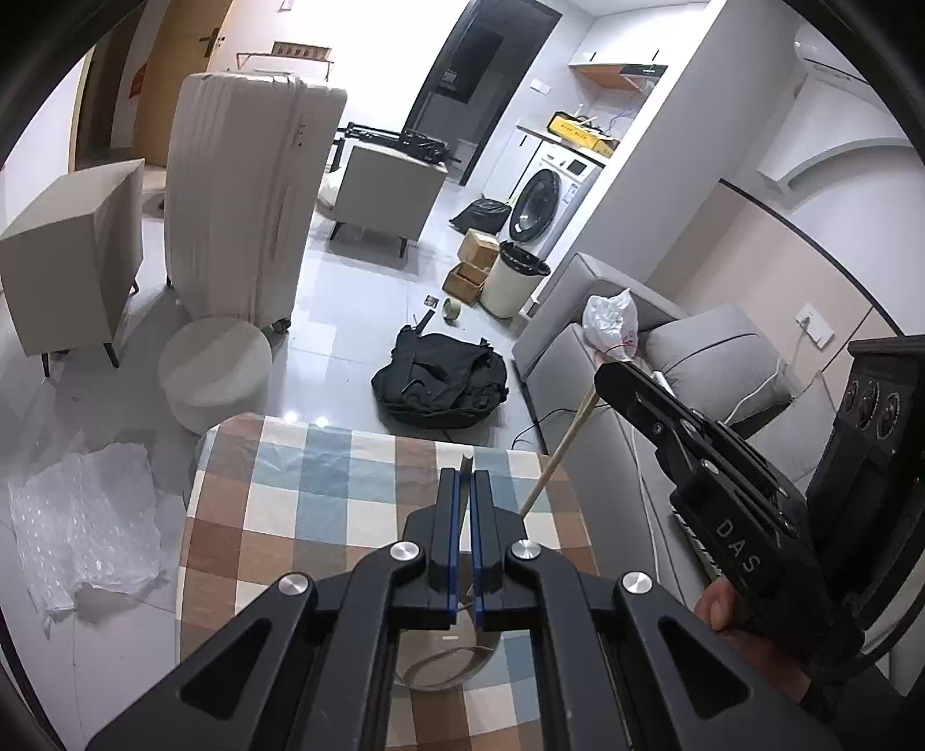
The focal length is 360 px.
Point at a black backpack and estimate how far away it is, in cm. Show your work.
Position in the image: (443, 382)
Endpoints: (390, 361), (504, 402)
Size in the image = √((504 − 390)² + (402 − 361)²) = 121 px
Actual size ≈ 35.4 cm
Depth = focal length × actual size ÷ size in the image = 360 × 35.4 ÷ 121 = 105.3 cm
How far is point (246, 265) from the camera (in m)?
0.685
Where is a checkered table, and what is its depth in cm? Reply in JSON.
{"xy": [278, 497], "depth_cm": 37.5}
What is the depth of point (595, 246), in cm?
147.4
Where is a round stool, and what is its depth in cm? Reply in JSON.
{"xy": [217, 364], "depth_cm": 62.1}
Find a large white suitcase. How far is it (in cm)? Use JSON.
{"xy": [243, 197], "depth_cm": 54.9}
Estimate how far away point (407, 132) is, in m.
1.248
